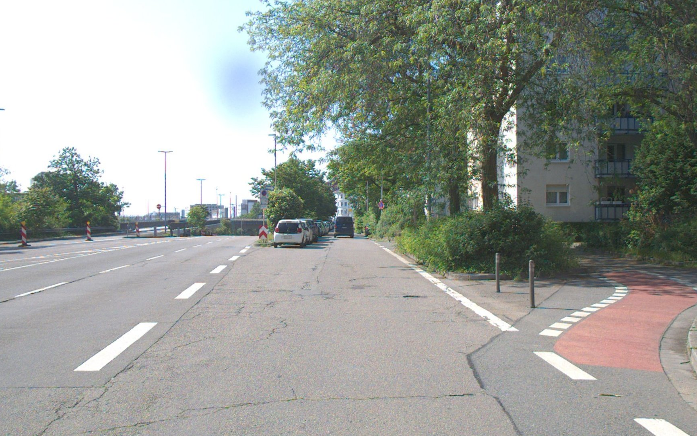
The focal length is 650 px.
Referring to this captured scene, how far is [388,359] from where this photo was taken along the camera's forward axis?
7.08m

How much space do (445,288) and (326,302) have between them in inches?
144

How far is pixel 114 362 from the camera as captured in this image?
6828 millimetres

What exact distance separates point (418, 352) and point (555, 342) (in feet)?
6.32

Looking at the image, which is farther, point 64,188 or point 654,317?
point 64,188

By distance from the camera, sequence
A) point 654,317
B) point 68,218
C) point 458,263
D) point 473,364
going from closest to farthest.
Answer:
point 473,364 → point 654,317 → point 458,263 → point 68,218

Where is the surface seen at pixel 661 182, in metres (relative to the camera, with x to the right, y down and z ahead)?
(17.13, -1.86, 35.31)

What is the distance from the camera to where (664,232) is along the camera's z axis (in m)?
22.8

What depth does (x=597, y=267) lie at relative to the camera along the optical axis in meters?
19.8

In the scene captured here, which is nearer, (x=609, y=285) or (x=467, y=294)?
(x=467, y=294)

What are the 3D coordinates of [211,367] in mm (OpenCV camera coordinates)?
(-1372, 1426, 6540)

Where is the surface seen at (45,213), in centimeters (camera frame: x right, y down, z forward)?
(-2895, -42, 6255)

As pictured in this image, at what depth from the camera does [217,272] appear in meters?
18.3

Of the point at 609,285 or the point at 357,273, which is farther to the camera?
the point at 357,273

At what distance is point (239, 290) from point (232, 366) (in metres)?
7.33

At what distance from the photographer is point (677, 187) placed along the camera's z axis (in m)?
35.0

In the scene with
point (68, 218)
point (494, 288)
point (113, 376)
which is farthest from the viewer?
point (68, 218)

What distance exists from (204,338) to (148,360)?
1.38 m

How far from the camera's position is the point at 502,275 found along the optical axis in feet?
55.0

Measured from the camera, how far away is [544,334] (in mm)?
8659

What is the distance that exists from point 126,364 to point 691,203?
3616 cm

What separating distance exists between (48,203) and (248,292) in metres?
57.5

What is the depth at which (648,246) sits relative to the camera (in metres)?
23.7
